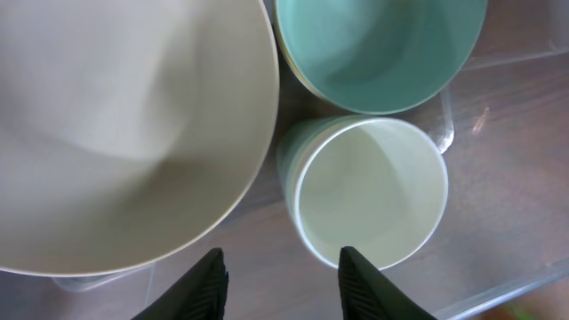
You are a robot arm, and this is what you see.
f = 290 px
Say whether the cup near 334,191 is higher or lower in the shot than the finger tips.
Higher
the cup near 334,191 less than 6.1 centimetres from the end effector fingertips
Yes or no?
No
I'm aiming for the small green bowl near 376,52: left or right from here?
Right
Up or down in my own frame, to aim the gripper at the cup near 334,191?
Down
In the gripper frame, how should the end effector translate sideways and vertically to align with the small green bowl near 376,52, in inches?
2.5 inches right, 2.0 inches up
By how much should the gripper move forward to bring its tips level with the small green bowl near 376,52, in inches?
5.7 inches
